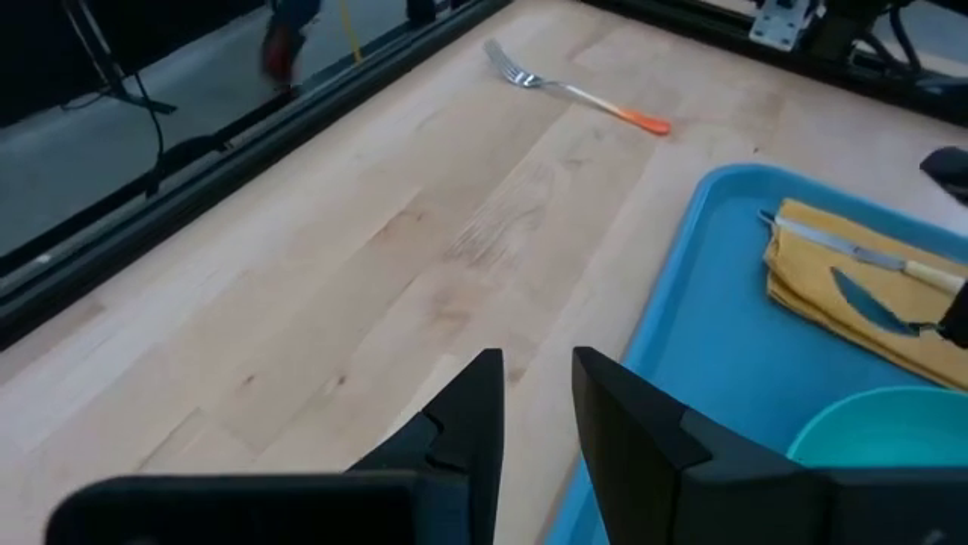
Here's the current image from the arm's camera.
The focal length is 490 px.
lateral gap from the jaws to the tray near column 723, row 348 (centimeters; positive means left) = -14
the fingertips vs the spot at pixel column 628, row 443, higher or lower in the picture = higher
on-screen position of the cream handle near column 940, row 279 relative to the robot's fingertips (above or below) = above
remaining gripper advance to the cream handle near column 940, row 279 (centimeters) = 24
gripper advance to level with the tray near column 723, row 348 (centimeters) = 19
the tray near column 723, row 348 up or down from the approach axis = down
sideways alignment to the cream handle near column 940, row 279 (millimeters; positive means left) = -323
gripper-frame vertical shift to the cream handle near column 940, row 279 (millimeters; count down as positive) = 68
